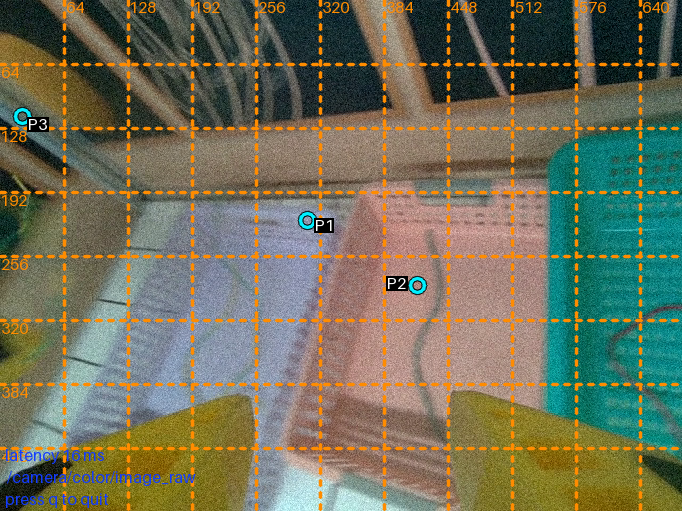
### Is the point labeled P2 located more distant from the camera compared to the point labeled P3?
No

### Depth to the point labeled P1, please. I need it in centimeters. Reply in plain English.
The camera is 50.0 centimetres from the point labeled P1.

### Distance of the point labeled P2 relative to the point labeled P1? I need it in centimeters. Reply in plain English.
Around 14.9 centimetres, point to point.

